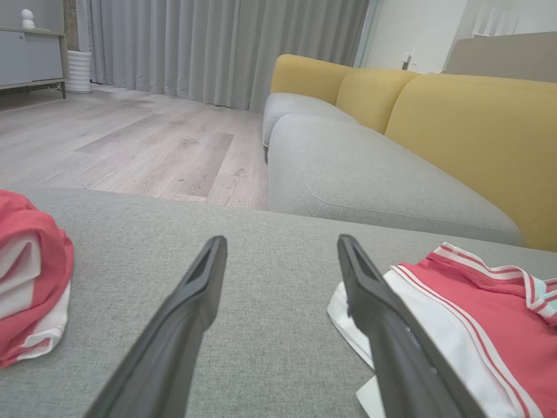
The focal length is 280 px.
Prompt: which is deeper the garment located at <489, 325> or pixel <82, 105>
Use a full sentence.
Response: Between the garment located at <489, 325> and pixel <82, 105>, the greater distance from the camera belongs to pixel <82, 105>.

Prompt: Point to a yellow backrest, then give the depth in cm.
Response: <517, 145>, 76.0 cm

